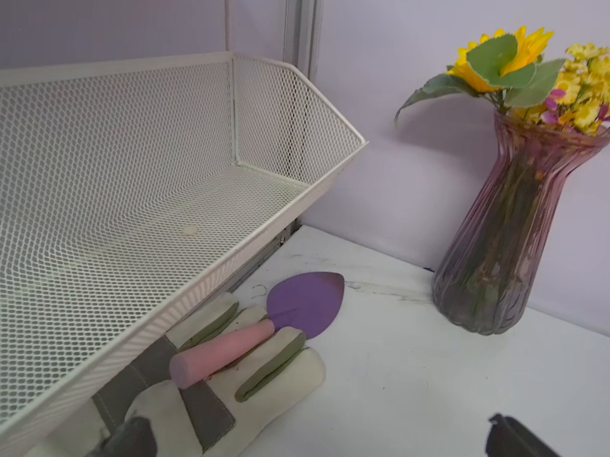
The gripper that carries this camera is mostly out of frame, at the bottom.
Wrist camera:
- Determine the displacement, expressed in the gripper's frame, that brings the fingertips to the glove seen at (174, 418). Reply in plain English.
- Go 124 mm left, 150 mm down and 120 mm forward.
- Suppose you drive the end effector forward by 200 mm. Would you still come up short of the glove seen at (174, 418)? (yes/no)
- No
